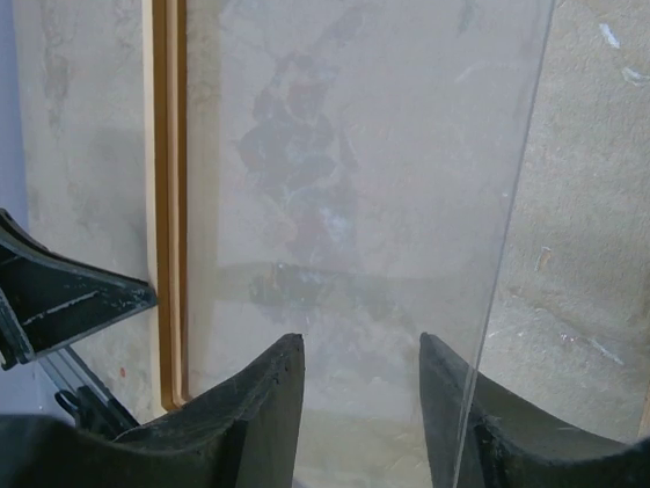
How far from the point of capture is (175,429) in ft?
0.254

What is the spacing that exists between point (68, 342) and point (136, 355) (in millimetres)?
116

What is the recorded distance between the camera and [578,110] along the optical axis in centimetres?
15.5

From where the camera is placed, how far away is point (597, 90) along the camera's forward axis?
5.91 inches

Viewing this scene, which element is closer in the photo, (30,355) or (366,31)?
(366,31)

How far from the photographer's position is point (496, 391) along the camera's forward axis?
0.307 ft

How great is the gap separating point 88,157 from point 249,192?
266 millimetres

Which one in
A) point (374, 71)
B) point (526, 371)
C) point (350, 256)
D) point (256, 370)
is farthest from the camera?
point (350, 256)

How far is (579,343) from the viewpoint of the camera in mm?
161

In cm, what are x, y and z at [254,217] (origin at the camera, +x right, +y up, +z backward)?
(-4.0, 1.5, -29.6)

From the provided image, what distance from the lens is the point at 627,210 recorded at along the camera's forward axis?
0.147 metres

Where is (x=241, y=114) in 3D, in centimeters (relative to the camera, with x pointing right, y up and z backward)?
(-4.7, 7.4, -29.4)

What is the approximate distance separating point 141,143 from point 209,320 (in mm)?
151

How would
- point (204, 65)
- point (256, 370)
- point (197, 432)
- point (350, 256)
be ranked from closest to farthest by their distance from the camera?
point (197, 432) → point (256, 370) → point (350, 256) → point (204, 65)

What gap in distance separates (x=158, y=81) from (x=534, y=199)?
0.264 meters

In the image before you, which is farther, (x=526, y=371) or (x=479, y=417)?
(x=526, y=371)

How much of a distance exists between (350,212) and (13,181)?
23.40 inches

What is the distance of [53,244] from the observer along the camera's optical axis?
0.606 metres

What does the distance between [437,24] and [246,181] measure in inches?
5.79

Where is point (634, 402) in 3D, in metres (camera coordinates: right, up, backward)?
(0.098, -0.050, -0.149)

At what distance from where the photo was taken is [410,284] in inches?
8.43

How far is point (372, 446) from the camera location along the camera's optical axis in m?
0.242

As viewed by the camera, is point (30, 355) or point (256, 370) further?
point (30, 355)
